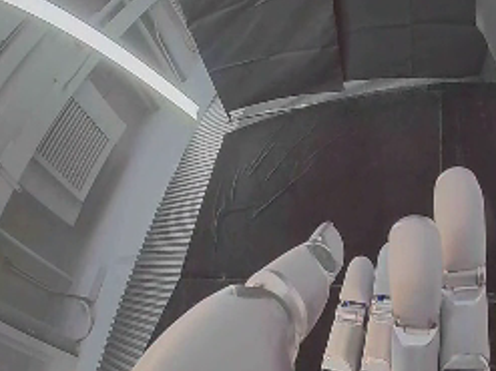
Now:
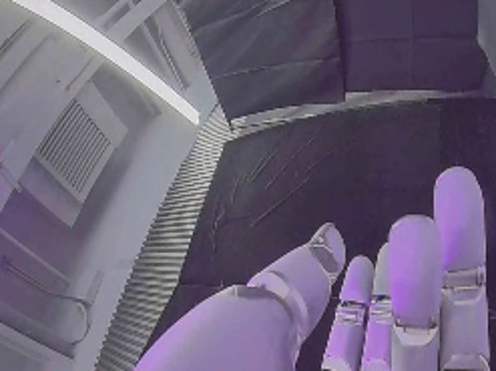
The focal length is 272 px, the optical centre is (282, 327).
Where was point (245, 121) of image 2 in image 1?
[244, 112]
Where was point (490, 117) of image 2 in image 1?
[491, 102]
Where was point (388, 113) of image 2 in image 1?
[388, 100]
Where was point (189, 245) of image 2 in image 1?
[191, 238]
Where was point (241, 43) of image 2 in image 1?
[239, 34]
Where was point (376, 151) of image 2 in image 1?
[376, 138]
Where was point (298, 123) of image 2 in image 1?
[297, 112]
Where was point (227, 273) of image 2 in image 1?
[229, 267]
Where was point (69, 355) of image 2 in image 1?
[73, 353]
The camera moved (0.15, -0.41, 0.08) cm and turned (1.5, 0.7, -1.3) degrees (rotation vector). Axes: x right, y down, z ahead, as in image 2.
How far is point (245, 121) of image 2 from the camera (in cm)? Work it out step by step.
Same point in image 1: (244, 112)
Lens distortion: too large to triangulate
Depth by eye ≈ 145.1 cm
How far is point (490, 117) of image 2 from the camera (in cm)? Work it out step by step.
Same point in image 1: (491, 102)
Lens distortion: too large to triangulate
Depth by eye ≈ 78.6 cm
